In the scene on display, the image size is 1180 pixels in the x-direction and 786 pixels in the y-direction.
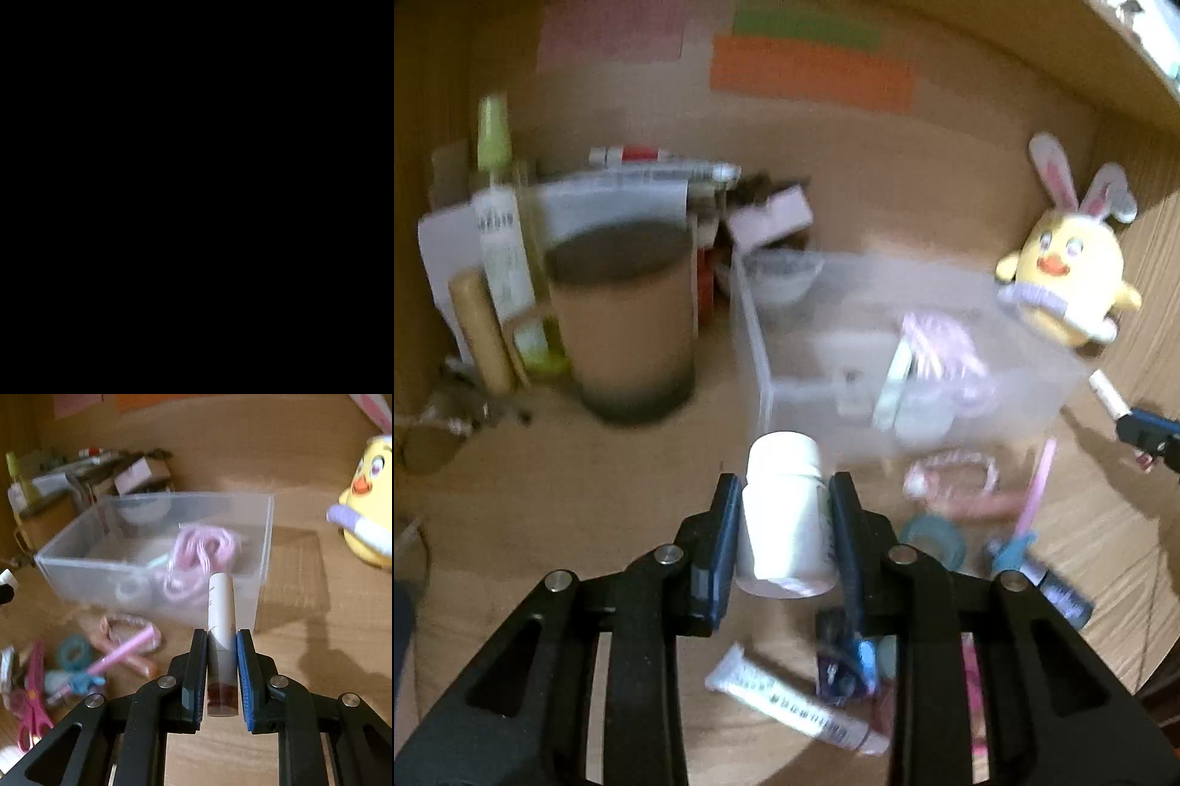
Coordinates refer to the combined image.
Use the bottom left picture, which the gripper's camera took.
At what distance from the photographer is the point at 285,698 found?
0.216ft

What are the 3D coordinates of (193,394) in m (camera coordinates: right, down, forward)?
(-0.013, -0.309, 0.276)

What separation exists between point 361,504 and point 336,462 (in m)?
0.13

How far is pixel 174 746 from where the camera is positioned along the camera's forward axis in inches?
5.86

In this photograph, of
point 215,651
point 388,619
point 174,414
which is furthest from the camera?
point 174,414

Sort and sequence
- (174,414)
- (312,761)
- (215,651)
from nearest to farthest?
(312,761) → (215,651) → (174,414)

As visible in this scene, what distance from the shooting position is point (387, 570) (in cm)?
23.7

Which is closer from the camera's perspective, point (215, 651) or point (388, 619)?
point (215, 651)

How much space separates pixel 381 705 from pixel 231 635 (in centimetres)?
15.7

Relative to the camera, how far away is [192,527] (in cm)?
29.7

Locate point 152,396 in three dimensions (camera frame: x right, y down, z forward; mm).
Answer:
(-85, -327, 293)

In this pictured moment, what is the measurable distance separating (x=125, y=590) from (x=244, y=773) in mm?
189

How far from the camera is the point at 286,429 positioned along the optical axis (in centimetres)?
27.5

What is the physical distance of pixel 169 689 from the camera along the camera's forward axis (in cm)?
7.4

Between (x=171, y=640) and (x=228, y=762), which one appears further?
(x=171, y=640)

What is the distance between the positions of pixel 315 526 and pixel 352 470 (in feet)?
0.39

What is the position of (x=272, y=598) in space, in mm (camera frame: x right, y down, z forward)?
(81, 10, 242)

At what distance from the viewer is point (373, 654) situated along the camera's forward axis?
168mm

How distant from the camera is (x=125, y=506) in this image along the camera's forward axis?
33.7cm

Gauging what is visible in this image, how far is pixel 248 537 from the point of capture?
12.14 inches

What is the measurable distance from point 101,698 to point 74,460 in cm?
53.6

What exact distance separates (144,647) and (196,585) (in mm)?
85
